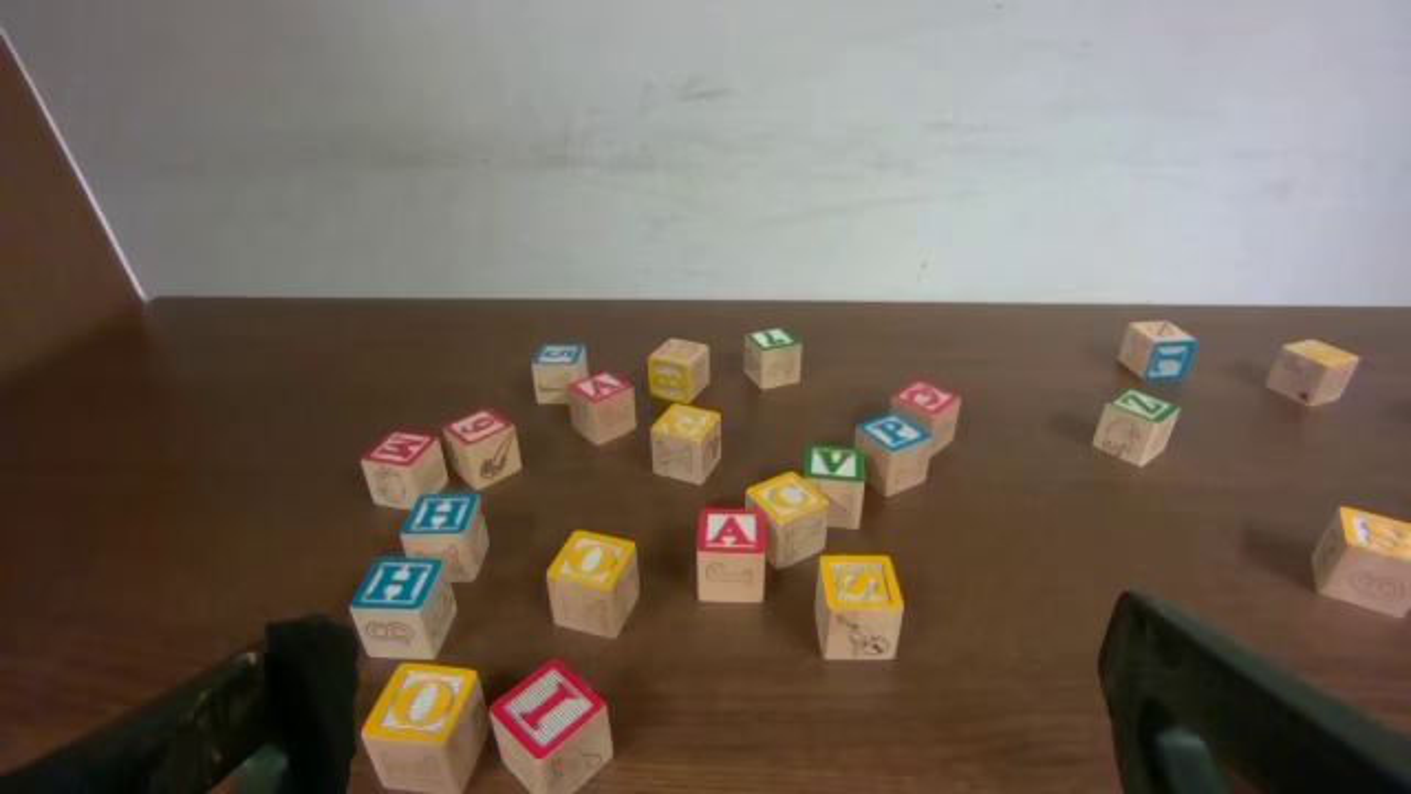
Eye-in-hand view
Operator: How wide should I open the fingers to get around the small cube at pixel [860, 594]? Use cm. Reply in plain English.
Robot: The small cube at pixel [860, 594]: about 3.4 cm.
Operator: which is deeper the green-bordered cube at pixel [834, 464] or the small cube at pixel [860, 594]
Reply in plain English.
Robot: The green-bordered cube, by depth.
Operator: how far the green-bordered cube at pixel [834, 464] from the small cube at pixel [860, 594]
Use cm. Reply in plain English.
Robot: It comes to 8.9 cm.
